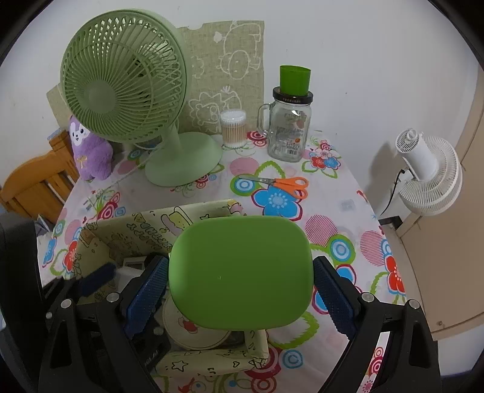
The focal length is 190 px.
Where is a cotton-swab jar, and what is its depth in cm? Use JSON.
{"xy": [232, 119], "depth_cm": 34.8}
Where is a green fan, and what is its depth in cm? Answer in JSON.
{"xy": [126, 68], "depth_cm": 12.8}
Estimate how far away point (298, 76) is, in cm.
23.0
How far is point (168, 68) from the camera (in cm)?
15.0
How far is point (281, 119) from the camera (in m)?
0.295
